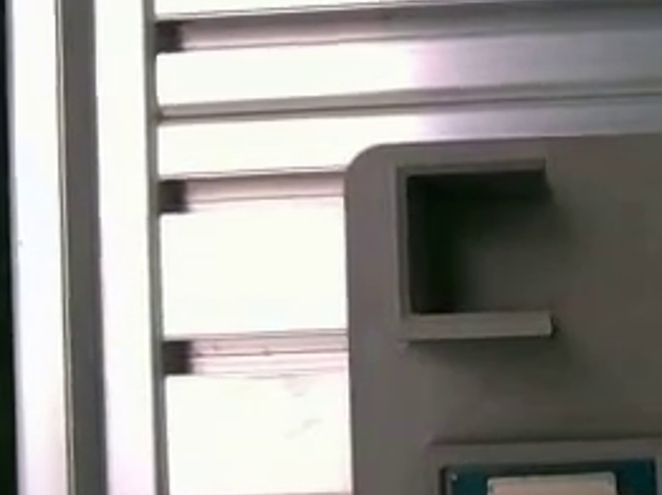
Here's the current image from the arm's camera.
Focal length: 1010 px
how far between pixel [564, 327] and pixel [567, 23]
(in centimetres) 7.5 centimetres.
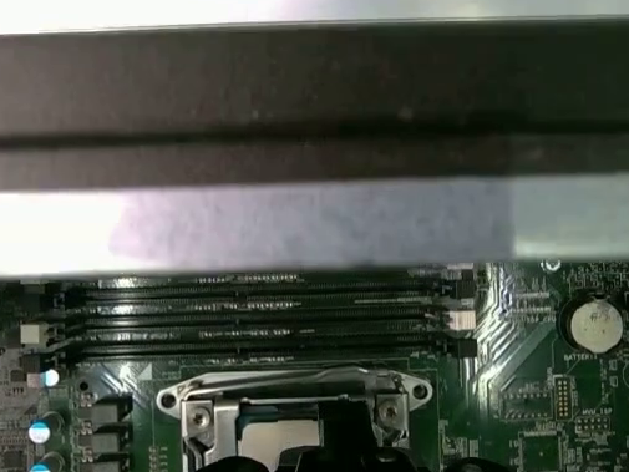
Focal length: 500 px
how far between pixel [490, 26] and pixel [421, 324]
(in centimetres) 15.6 centimetres.
